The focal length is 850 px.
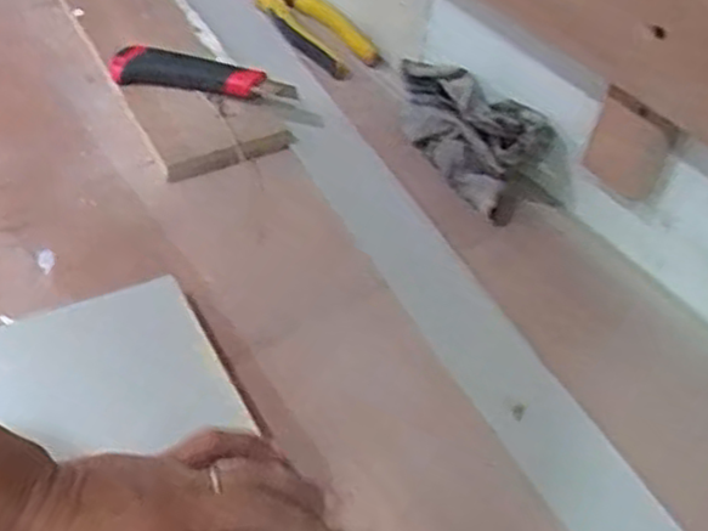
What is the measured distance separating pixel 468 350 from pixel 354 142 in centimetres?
23.3

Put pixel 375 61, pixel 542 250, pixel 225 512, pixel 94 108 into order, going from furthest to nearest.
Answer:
pixel 375 61 > pixel 94 108 > pixel 542 250 > pixel 225 512

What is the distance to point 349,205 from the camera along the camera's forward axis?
0.695m

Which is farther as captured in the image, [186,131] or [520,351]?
[186,131]

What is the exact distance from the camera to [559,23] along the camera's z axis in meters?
0.587

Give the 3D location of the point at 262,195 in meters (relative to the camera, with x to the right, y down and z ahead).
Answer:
(-0.074, -0.057, 0.692)

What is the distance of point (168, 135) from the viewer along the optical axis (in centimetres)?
70.4

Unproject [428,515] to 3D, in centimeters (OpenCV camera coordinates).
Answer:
(4.3, 14.7, 50.9)

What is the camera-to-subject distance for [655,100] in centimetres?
55.7

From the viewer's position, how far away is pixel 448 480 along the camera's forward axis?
0.526 m

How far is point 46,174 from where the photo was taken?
2.267 ft

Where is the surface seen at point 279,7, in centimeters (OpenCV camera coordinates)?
(-7.5, -26.1, 86.2)

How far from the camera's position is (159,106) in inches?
28.35

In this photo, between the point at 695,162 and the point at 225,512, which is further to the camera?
the point at 695,162

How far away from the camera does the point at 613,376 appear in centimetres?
60.3

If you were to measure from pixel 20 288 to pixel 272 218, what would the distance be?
0.201 m

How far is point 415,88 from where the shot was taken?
2.527ft

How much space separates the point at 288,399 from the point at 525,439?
15.2cm

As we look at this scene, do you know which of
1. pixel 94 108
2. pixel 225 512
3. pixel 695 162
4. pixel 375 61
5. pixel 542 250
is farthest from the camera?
pixel 375 61

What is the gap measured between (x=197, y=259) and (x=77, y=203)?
11.3 centimetres

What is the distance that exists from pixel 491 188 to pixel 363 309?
0.487ft

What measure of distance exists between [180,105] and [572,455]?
0.417m

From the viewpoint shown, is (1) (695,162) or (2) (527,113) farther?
(2) (527,113)
